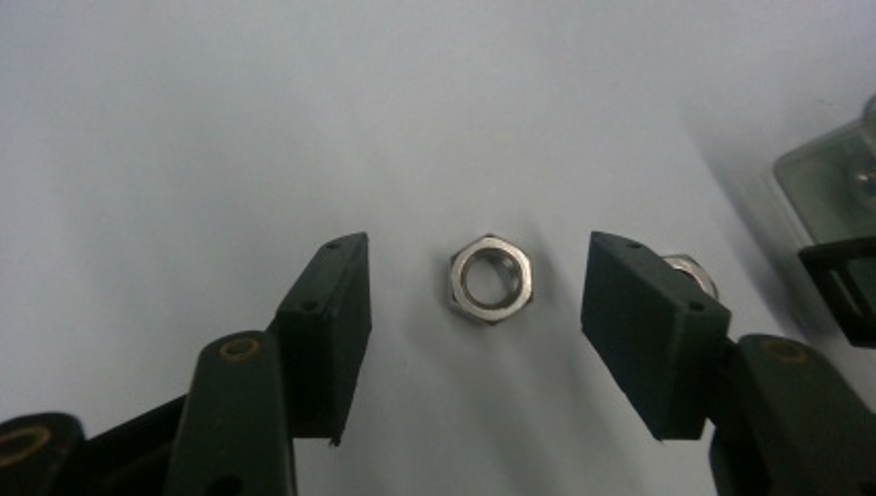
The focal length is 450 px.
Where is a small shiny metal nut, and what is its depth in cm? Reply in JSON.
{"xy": [490, 249], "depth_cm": 11.3}
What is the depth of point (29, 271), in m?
0.125
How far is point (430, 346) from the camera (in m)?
0.121
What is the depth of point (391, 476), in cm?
11.6
